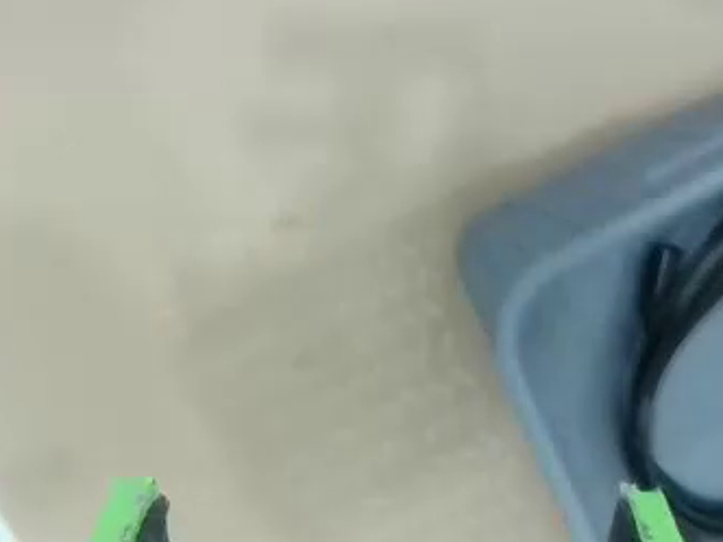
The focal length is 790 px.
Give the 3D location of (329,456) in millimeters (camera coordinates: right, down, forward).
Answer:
(-14, 82, 343)

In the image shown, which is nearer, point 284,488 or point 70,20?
point 70,20

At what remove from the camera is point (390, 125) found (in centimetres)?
31.4

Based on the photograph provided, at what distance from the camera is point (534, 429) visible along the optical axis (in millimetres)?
212

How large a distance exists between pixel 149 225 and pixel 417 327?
0.120m

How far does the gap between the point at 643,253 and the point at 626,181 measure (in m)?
0.090

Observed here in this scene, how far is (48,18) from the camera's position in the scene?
0.296 meters

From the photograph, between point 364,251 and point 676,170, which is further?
point 364,251

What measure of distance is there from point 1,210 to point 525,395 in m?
0.230

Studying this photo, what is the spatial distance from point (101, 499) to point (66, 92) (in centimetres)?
18.2

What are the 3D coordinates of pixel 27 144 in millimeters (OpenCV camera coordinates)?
(-139, -53, 307)

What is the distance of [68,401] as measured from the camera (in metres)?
0.331

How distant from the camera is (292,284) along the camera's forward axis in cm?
32.6

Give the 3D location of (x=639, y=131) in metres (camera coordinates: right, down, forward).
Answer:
(0.118, -0.060, 0.320)

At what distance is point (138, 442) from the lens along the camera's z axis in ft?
1.106

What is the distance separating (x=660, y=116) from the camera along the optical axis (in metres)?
0.319

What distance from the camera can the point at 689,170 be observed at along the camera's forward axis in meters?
0.219

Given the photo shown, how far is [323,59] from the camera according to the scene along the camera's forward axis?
1.007 feet

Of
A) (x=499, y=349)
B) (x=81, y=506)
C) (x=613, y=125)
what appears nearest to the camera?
(x=499, y=349)

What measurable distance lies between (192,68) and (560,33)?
150mm

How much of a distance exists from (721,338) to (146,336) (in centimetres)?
25.7

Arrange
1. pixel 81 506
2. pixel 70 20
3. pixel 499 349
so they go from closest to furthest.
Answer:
pixel 499 349 < pixel 70 20 < pixel 81 506
